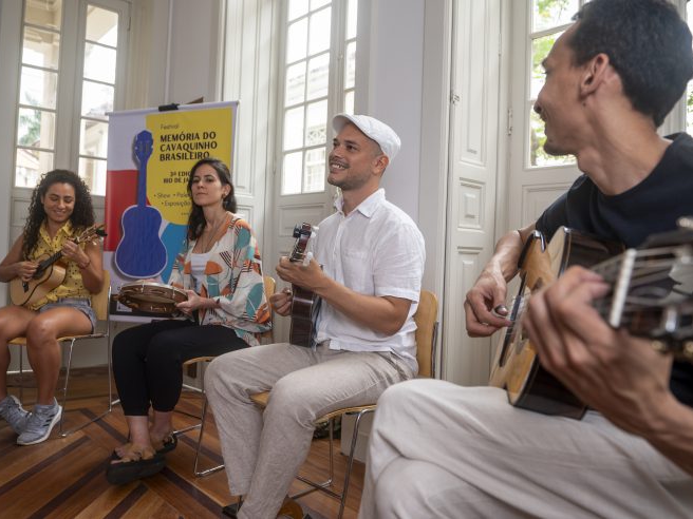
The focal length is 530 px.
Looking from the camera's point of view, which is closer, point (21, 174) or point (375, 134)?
point (375, 134)

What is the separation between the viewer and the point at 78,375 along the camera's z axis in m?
4.05

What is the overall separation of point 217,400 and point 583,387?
1.46 metres

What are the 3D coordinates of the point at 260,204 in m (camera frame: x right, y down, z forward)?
(-0.62, -0.40, 3.82)

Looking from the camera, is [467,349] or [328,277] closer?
[328,277]

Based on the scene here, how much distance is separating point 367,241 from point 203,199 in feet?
3.80

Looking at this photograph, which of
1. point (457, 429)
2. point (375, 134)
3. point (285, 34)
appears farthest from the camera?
point (285, 34)

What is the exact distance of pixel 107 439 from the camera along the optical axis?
8.88 feet

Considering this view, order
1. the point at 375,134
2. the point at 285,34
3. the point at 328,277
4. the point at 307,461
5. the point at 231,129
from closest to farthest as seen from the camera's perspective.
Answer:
the point at 328,277 < the point at 375,134 < the point at 307,461 < the point at 231,129 < the point at 285,34

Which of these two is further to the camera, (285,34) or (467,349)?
(285,34)

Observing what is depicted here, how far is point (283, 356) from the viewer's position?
189cm

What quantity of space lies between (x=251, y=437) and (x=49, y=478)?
1040mm

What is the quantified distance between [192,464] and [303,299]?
1.10 m

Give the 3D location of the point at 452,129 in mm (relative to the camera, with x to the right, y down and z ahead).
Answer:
(484, -594, 2387)

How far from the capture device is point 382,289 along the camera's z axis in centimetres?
173

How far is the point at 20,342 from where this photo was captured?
2866mm

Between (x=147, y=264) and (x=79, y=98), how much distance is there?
1760mm

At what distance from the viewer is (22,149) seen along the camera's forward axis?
4.00 metres

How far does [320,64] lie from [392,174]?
4.84ft

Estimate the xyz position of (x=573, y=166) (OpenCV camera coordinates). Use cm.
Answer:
(105, -43, 242)

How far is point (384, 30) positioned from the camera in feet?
8.17

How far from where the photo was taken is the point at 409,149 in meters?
2.46

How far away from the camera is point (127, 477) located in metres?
2.12
